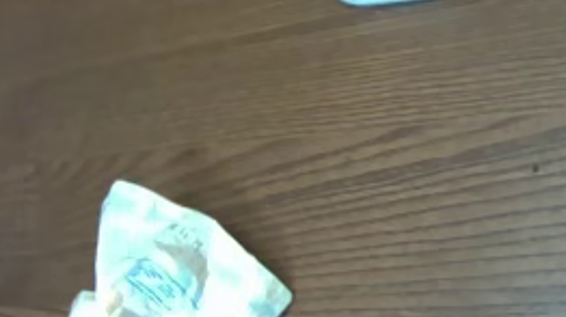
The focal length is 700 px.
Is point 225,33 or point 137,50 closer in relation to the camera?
point 225,33

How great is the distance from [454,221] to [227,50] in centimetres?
25.2

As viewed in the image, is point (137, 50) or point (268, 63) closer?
point (268, 63)

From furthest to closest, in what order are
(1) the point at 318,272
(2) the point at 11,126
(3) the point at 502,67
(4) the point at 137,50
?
(2) the point at 11,126, (4) the point at 137,50, (1) the point at 318,272, (3) the point at 502,67

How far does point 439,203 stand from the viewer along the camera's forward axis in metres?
0.405

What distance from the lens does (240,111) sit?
53.4cm

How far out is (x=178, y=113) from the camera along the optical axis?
0.576m

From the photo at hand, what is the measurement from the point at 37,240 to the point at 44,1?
267 millimetres

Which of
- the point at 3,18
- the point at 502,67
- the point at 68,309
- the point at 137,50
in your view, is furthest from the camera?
the point at 3,18

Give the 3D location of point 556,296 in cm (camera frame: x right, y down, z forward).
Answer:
(14.0, 7.2, 34.4)

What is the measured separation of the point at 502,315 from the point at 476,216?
2.29 inches

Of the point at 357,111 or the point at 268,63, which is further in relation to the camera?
the point at 268,63

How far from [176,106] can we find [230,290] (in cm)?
18.9

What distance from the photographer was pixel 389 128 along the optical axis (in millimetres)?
446

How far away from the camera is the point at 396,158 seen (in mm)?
435

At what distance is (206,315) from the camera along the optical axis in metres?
0.445

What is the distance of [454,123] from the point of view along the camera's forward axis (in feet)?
1.368

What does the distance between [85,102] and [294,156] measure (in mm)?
250

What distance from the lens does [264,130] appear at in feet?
1.681

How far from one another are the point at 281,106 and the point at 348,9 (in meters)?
0.085

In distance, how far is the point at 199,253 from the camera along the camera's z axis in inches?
18.15

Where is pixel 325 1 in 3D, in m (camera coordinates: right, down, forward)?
(0.032, -0.117, 0.521)

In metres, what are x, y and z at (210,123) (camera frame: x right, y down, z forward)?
(-0.051, -0.026, 0.549)
